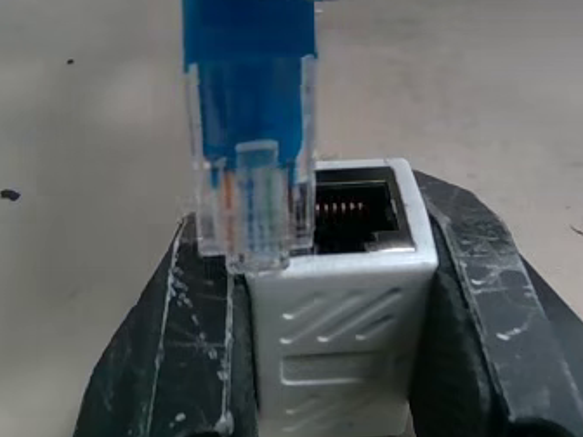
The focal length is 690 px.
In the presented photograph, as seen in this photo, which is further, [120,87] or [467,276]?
[120,87]

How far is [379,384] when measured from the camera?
0.08 m

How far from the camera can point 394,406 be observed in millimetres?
86

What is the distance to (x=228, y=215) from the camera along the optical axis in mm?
67

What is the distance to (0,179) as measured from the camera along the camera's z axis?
0.13 meters

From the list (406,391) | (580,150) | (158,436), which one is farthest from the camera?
(580,150)

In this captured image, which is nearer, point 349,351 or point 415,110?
point 349,351

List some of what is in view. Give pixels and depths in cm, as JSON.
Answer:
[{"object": "white coupler", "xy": [340, 299], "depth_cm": 7.3}]

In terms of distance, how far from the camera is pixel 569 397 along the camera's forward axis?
0.201ft

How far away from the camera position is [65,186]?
4.91 inches

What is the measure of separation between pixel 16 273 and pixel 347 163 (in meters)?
0.06

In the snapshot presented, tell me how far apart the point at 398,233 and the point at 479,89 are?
0.07 meters

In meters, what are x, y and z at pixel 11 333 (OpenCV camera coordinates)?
(-0.043, 0.018, 0.104)

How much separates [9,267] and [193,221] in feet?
0.16

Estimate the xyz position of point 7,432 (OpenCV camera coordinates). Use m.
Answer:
(-0.039, 0.029, 0.094)

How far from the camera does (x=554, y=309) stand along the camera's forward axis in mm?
68

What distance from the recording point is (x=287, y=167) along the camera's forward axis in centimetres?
6.5

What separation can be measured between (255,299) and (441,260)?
0.02m
